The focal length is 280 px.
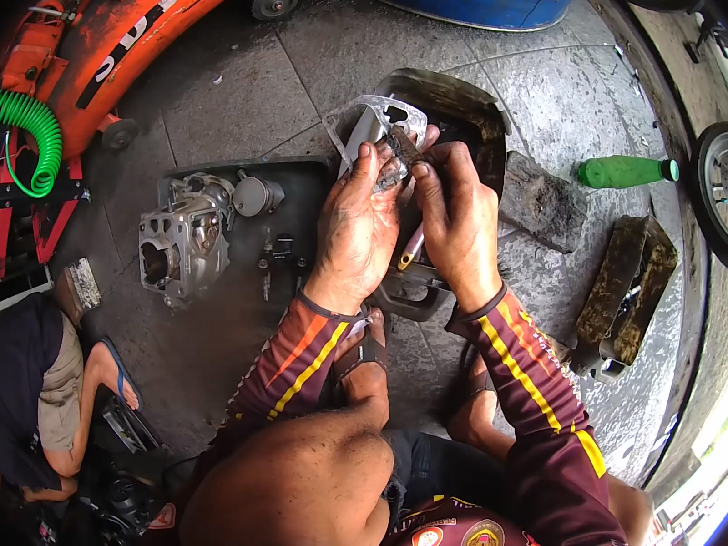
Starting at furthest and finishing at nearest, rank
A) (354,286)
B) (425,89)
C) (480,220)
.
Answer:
(425,89)
(354,286)
(480,220)

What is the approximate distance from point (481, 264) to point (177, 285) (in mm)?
389

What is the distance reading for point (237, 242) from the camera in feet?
1.518

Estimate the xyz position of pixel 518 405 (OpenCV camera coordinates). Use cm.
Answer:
(16.1, 14.0, 23.8)

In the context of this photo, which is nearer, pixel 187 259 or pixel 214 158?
pixel 187 259

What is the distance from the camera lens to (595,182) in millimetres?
338

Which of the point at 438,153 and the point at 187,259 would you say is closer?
the point at 438,153

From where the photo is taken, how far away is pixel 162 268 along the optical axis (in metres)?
0.381

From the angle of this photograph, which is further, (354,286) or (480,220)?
(354,286)

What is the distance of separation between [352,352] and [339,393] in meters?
0.099

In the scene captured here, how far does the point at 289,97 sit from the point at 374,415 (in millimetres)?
522

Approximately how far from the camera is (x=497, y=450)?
335mm

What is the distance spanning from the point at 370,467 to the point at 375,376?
25.6 cm

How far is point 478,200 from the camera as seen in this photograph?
0.645 ft

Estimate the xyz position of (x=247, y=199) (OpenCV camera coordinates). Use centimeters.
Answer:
(-17.2, -10.8, 37.7)

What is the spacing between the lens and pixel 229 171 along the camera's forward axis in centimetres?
43.5

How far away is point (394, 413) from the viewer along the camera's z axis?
20.38 inches

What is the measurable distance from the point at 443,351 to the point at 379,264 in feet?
1.010

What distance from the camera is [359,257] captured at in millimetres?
213

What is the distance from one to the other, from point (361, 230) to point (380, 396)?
310mm

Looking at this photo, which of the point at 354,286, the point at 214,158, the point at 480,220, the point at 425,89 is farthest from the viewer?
the point at 214,158

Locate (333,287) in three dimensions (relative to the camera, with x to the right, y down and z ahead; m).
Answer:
(-0.024, 0.011, 0.223)

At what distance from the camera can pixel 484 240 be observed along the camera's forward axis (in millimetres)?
209
